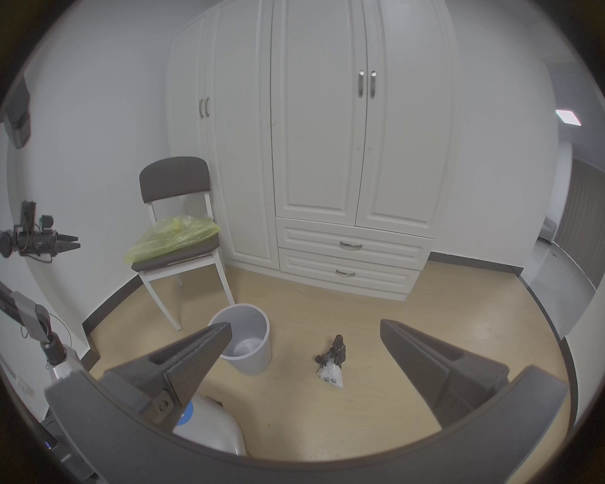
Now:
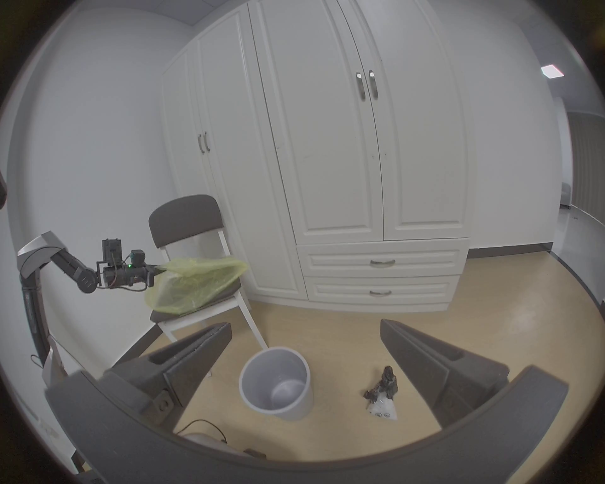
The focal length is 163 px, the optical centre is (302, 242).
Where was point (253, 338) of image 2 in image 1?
[223, 295]
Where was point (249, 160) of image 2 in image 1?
[245, 131]
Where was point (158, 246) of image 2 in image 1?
[145, 201]
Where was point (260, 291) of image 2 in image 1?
[236, 257]
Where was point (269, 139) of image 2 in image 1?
[267, 115]
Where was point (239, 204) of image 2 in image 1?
[228, 171]
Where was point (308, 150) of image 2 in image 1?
[301, 132]
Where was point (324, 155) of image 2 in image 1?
[314, 139]
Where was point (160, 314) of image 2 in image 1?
[141, 265]
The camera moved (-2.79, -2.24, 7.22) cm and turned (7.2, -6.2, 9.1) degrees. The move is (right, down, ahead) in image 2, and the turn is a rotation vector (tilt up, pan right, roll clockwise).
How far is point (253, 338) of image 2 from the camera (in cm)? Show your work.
Match in image 1: (223, 295)
Lens distortion: too large to triangulate
Depth by eye: about 81.7 cm
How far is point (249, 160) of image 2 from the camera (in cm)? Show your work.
Match in image 1: (245, 131)
Lens distortion: too large to triangulate
Depth by eye: about 67.6 cm
